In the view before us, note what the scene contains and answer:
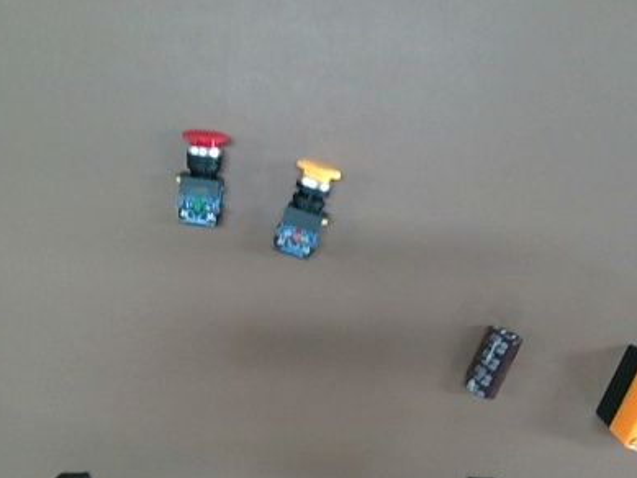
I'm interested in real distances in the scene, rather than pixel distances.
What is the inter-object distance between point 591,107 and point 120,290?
0.45m

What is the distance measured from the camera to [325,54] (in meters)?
0.54

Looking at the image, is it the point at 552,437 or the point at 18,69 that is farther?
the point at 552,437

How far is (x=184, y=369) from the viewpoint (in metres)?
0.59

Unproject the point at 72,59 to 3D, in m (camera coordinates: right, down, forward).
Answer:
(-0.207, -0.151, 0.541)

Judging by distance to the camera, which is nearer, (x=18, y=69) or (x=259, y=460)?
(x=18, y=69)

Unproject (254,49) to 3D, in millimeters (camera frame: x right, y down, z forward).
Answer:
(-53, -158, 537)

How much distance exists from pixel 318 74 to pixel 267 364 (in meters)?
0.26

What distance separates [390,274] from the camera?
0.57 metres

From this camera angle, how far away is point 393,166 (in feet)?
1.81

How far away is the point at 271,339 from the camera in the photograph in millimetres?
583

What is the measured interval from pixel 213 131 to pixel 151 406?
265 millimetres

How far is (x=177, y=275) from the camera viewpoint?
1.879 feet

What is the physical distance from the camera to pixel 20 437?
60.3cm

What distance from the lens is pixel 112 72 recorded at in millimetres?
542

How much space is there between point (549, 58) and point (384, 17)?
0.14 metres

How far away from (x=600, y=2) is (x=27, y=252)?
54.0 centimetres

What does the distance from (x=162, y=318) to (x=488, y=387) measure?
0.30 meters

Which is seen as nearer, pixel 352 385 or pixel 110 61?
pixel 110 61

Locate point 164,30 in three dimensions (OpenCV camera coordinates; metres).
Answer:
(-0.128, -0.174, 0.535)

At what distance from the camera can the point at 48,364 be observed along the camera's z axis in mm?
590
